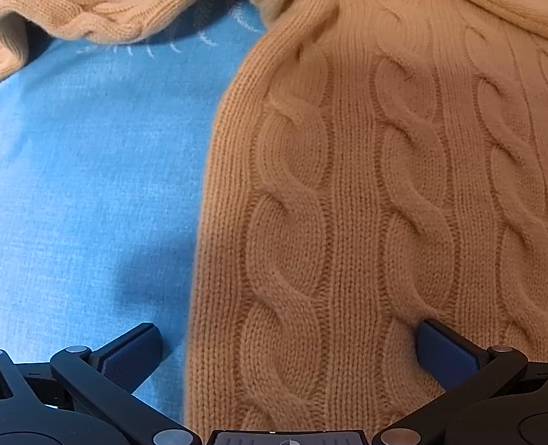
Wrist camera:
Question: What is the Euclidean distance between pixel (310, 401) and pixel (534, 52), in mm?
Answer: 262mm

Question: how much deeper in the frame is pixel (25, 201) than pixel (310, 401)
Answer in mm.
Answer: 38mm

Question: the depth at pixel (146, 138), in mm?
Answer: 192mm

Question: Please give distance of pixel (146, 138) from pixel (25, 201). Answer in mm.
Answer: 80mm

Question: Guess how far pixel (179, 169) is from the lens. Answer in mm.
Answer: 186mm

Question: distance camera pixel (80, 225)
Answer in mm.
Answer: 178mm

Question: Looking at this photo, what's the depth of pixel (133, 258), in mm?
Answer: 172mm

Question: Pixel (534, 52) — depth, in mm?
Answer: 202mm

